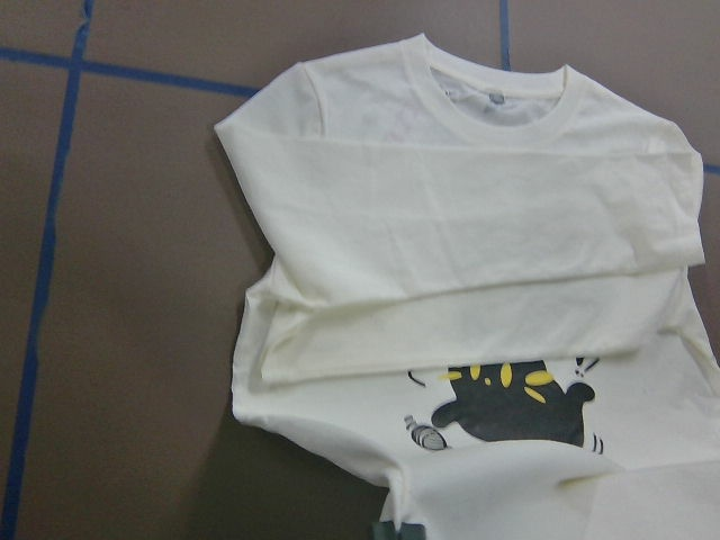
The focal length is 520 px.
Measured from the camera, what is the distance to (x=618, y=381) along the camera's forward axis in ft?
1.542

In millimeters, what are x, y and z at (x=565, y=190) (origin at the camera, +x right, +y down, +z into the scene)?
(190, -76, 485)

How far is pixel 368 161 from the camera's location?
1.431ft

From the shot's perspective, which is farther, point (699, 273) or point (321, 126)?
point (699, 273)

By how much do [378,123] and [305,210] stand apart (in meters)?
0.105

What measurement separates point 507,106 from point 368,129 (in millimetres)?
140

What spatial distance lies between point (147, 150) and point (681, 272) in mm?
496

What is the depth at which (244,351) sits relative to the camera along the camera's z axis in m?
0.392

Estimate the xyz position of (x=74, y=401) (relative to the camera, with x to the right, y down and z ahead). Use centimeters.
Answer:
(-20.2, 9.1, 37.0)

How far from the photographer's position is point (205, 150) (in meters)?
0.426

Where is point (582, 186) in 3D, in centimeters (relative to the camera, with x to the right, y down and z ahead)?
(20.8, -8.2, 49.1)

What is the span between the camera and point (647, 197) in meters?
0.505

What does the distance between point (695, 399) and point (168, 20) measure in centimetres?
57.9

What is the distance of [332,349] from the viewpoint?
16.01 inches

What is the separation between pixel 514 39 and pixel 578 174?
0.165 metres

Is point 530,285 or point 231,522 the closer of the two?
point 231,522

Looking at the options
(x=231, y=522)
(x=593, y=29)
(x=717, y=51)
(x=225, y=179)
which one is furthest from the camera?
(x=717, y=51)

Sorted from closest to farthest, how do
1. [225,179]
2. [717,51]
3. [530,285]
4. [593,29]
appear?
[225,179] → [530,285] → [593,29] → [717,51]

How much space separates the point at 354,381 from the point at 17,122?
1.063 ft

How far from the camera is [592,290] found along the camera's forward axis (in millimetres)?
477

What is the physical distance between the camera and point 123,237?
1.298ft

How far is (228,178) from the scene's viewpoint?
0.427 m

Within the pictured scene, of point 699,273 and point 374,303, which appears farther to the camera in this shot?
point 699,273
